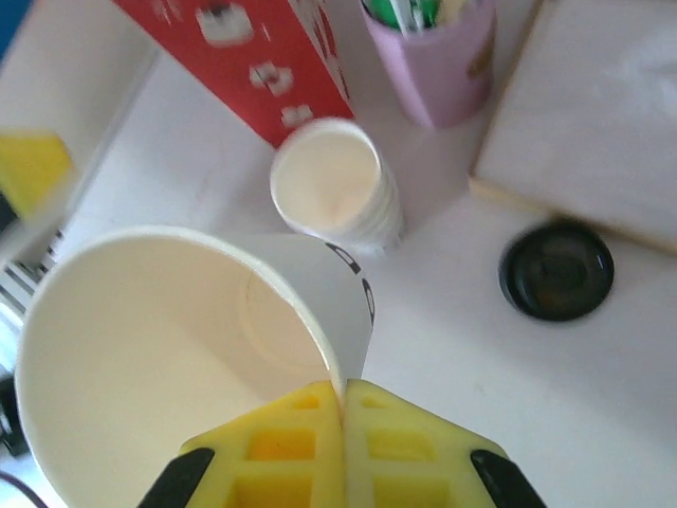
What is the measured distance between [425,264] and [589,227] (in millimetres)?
151

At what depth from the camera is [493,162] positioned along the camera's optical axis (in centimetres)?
39.2

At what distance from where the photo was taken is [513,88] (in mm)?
400

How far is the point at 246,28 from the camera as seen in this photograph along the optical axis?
32.9 centimetres

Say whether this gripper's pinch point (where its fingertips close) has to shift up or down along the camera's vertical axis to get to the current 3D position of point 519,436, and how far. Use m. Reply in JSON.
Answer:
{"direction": "down", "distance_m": 0.133}

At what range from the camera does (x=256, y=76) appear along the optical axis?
381 mm

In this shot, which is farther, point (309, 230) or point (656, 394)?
point (656, 394)

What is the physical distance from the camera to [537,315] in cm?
35.8

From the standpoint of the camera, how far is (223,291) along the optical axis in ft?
0.531

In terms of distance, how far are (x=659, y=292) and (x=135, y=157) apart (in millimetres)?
647

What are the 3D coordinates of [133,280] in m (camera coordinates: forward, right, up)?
(0.119, -0.058, -0.008)

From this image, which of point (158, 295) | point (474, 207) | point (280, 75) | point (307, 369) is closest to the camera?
point (158, 295)

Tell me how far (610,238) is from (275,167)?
12.07 inches

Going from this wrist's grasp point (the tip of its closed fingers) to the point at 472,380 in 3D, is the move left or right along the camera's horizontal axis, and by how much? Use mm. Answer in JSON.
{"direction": "right", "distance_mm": 129}

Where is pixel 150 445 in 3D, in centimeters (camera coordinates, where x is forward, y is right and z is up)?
(12.9, -5.8, -6.0)

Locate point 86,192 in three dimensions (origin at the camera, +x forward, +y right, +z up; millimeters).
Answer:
(627, -380, 94)

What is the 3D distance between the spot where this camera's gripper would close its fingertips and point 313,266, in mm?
36

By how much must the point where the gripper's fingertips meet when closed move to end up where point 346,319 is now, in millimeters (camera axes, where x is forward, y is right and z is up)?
(14, 1, 17)

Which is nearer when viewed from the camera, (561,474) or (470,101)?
(561,474)

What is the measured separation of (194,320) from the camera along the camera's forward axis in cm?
15.3

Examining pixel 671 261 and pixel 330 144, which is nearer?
pixel 330 144

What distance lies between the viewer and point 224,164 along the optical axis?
1.783 ft

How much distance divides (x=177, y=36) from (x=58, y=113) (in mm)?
417

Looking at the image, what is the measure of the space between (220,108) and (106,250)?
0.513 meters

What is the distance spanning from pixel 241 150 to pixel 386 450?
0.512 m

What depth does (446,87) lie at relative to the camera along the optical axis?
1.237ft

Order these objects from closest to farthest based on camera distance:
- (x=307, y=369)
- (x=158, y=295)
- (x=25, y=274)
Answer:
(x=158, y=295) < (x=307, y=369) < (x=25, y=274)
